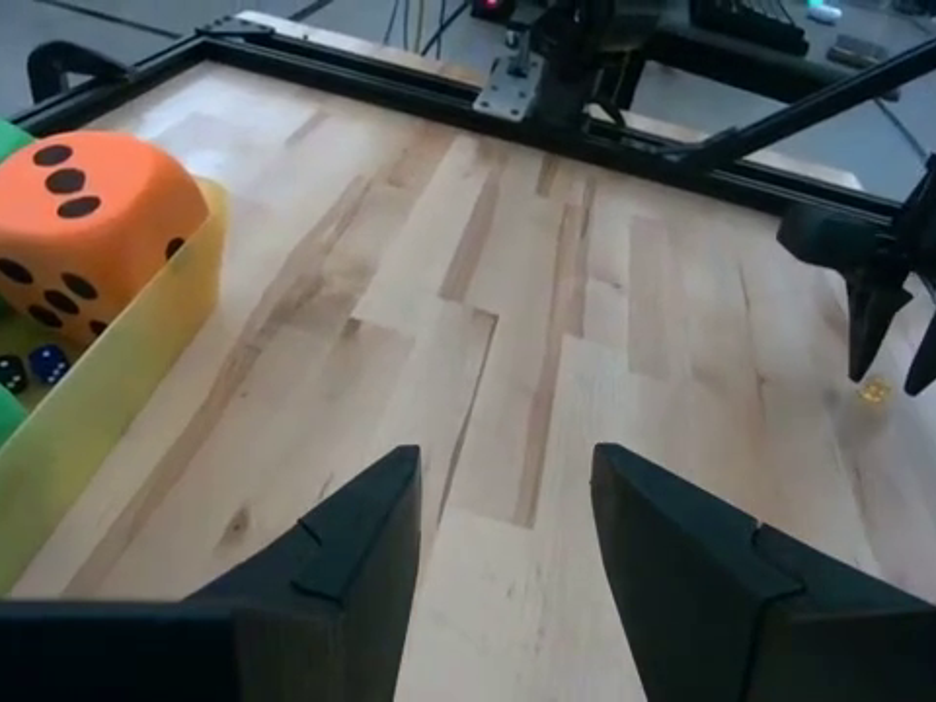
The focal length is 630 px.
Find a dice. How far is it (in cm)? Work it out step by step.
Position in the image: (90, 211)
Endpoints: (5, 298), (147, 144)
Size in pixels = sqrt((147 - 5)^2 + (298 - 144)^2) = 209 px
Real size ≈ 10.0 cm
Depth = focal length * real size / size in pixels = 630 * 10.0 / 209 = 30.1 cm
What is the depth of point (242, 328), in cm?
36.4
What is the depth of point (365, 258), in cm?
43.7
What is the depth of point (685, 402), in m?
0.387
